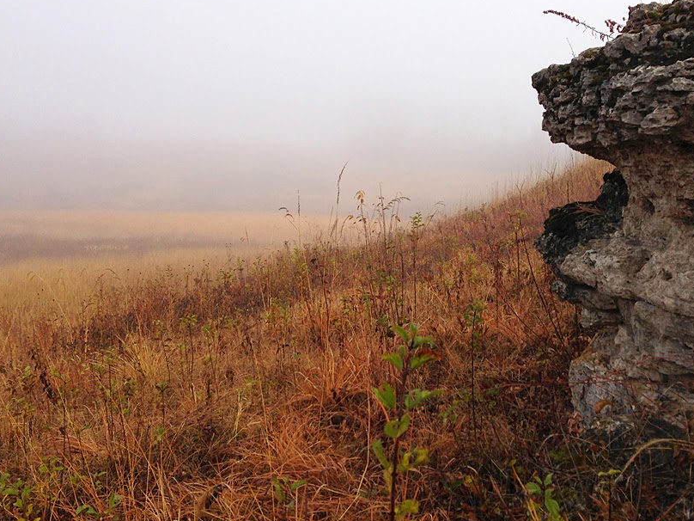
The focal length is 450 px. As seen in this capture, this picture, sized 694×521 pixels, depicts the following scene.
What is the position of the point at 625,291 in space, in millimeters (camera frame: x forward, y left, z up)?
(2105, -1356, -149)

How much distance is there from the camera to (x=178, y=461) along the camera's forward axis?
8.50 feet

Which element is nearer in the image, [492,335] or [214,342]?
[492,335]

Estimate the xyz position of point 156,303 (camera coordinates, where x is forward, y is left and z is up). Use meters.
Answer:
(7.13, 2.90, -0.66)

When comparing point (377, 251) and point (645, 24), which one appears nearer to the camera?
point (645, 24)

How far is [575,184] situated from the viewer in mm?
9429

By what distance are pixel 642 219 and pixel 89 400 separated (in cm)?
419

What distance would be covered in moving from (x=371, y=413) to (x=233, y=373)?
1324 millimetres

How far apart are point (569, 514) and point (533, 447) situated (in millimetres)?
438

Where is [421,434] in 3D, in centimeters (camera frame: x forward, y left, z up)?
(246, -41, -95)

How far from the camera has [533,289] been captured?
3800 millimetres

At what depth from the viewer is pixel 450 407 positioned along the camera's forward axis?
2443mm

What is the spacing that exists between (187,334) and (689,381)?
16.7 feet

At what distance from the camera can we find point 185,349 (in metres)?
4.32

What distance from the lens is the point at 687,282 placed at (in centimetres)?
188

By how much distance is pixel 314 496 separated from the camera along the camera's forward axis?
2151 mm

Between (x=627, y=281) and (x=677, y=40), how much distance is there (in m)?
1.08

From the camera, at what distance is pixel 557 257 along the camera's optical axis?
251cm

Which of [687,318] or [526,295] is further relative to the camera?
[526,295]

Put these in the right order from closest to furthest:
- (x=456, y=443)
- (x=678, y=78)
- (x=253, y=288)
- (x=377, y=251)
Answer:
(x=678, y=78)
(x=456, y=443)
(x=377, y=251)
(x=253, y=288)

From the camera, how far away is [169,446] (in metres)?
2.61

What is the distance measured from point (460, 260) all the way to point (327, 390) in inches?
109

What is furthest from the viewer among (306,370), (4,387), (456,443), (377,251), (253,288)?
(253,288)
